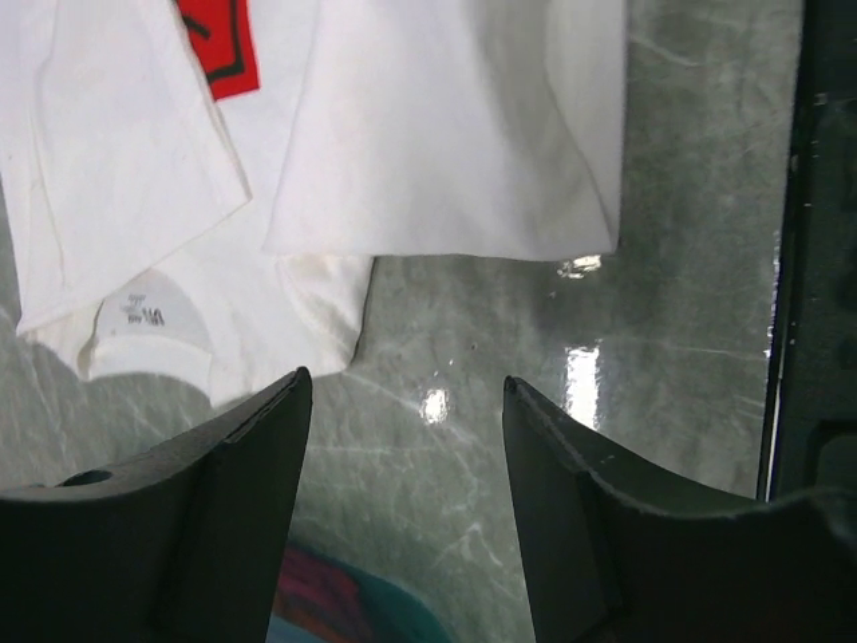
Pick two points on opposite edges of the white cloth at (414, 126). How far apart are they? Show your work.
True size ≈ 14.6 cm
Endpoints: (296, 124), (621, 130)
Size in the image = √((621 − 296)² + (130 − 124)²) = 325 px
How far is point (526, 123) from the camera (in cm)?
21.3
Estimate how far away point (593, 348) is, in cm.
22.0
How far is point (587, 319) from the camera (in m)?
0.22
